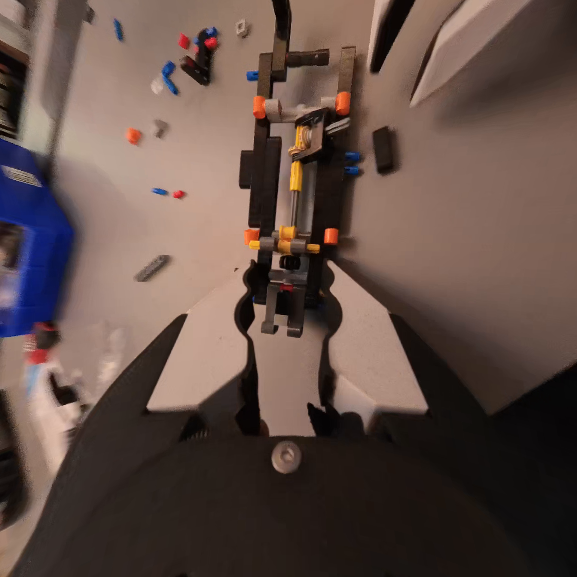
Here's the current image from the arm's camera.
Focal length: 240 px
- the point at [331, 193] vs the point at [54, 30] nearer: point at [331, 193]
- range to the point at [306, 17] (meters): 0.16
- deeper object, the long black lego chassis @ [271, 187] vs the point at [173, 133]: point at [173, 133]
